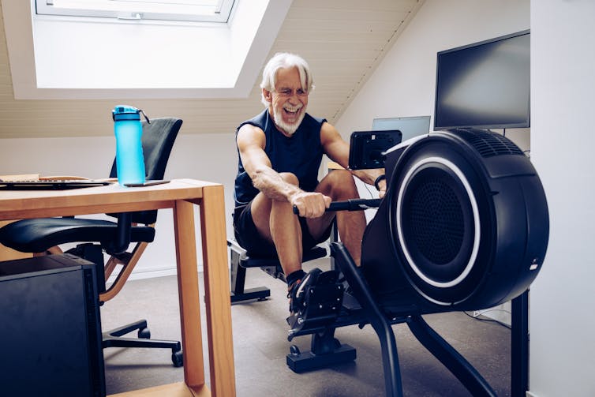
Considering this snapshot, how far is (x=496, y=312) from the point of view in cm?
243

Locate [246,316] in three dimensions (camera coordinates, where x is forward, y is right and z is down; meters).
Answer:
(2.58, -0.26, 0.60)

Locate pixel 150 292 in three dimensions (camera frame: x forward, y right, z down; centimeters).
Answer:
(309, -90, 57)

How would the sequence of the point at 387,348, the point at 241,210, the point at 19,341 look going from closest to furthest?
the point at 19,341 → the point at 387,348 → the point at 241,210

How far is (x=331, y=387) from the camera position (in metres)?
1.79

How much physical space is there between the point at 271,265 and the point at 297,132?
0.61 metres

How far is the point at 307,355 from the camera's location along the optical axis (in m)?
1.99

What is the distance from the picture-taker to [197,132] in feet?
11.6

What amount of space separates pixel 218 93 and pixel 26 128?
3.80ft

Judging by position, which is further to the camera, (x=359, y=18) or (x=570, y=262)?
(x=359, y=18)

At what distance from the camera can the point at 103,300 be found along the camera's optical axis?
179 cm

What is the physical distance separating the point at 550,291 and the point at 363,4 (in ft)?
6.12

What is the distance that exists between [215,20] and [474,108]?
173cm

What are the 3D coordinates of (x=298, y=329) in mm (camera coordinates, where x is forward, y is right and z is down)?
(1517, 4, 391)

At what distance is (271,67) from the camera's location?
2096 mm

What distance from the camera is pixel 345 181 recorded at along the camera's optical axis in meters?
1.93

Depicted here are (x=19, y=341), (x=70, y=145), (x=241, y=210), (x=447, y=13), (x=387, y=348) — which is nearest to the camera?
(x=19, y=341)

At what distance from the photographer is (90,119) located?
10.1 ft

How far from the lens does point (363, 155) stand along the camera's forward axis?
4.90 feet

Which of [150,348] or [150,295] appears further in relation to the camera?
[150,295]

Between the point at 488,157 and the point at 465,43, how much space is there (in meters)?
1.77

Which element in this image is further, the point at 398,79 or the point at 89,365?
the point at 398,79

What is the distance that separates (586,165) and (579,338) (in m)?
0.48
